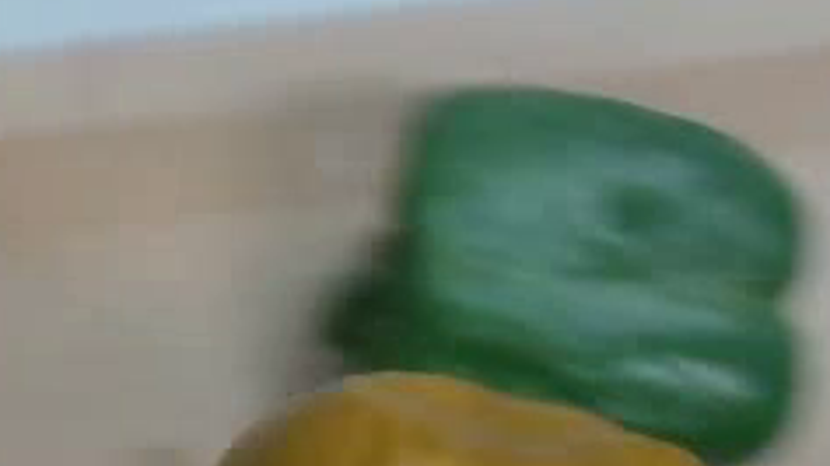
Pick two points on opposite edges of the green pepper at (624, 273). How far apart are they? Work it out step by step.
Actual size ≈ 7.7 cm
Endpoints: (391, 211), (793, 318)
Size in pixels = √((793 - 391)² + (318 - 211)²) = 416 px
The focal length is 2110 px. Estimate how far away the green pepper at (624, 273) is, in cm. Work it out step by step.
Depth = focal length × actual size / size in pixels = 2110 × 7.7 / 416 = 39.1 cm
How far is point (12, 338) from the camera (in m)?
0.45
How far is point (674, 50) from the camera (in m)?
0.46
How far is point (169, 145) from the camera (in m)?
0.46
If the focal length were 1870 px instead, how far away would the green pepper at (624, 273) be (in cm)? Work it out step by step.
Depth = focal length × actual size / size in pixels = 1870 × 7.7 / 416 = 34.6 cm
